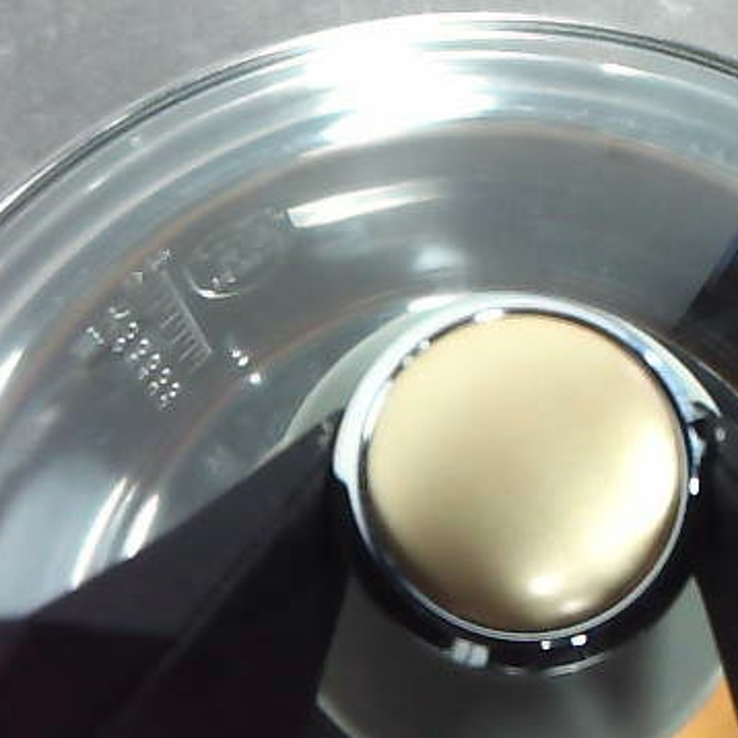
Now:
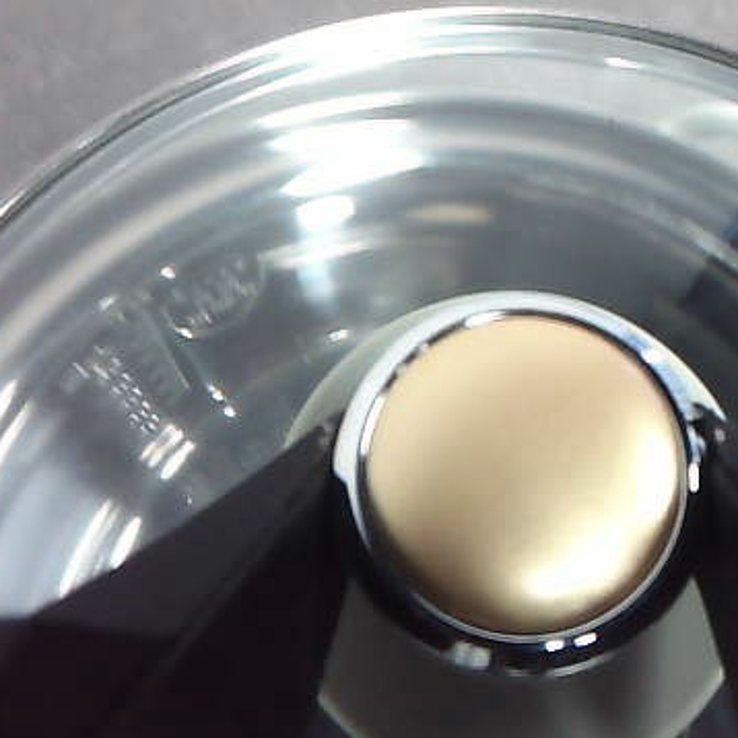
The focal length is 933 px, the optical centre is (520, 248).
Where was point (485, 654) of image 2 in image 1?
moved
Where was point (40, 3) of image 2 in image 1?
out of view
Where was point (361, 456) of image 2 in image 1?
moved
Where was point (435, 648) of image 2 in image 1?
on the gripper
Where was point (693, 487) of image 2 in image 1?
moved
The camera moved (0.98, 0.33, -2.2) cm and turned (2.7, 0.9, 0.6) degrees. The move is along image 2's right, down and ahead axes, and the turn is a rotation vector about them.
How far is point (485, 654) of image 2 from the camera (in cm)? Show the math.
In image 1: it moved, so can't triangulate
Depth by eye ≈ 10.0 cm
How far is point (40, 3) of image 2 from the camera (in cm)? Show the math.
In image 1: out of view, so can't triangulate
Depth by eye ≈ 43.4 cm
